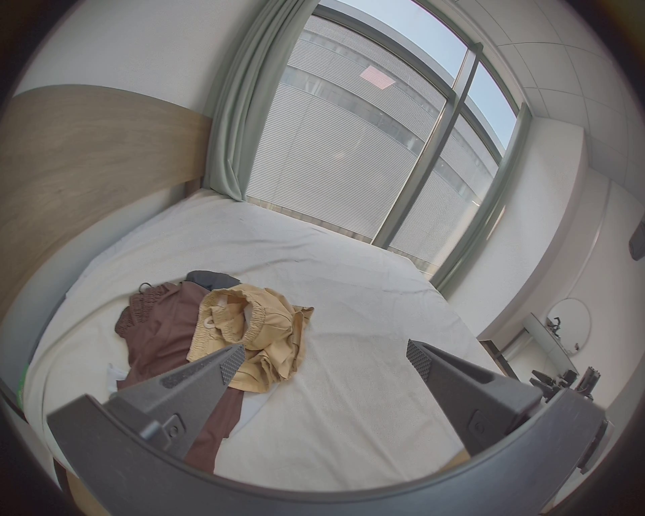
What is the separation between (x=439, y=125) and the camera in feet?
3.727

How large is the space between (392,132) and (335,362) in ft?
5.362

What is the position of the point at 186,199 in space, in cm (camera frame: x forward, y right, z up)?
(82.7, -78.7, 34.5)

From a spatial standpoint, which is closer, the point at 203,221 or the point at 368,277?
the point at 203,221

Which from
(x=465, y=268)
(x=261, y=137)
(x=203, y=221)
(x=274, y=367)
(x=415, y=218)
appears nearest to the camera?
(x=274, y=367)

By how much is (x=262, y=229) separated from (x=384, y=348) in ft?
2.587

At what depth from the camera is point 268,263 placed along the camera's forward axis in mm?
674

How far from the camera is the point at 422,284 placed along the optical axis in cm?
126.8

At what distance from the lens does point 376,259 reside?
4.176ft

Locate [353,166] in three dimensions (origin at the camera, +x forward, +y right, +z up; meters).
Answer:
(1.307, 0.259, 0.751)

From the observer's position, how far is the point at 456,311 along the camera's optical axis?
171.2 cm

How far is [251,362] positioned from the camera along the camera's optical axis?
1.016 feet

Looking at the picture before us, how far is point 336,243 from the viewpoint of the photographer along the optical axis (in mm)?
1201

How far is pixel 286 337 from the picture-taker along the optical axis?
386 mm

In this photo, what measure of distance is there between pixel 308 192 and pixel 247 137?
24.45 inches

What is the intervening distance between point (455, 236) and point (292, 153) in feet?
6.435

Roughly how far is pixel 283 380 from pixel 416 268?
1.589 meters

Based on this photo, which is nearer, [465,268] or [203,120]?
[203,120]

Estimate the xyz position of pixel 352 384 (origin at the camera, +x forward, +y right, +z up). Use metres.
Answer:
(0.391, 0.079, -0.331)

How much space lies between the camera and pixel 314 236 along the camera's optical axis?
3.716 ft

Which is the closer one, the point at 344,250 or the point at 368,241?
the point at 344,250

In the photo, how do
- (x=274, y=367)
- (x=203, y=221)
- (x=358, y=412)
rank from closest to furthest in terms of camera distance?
1. (x=274, y=367)
2. (x=358, y=412)
3. (x=203, y=221)

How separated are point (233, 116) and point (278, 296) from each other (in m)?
1.074
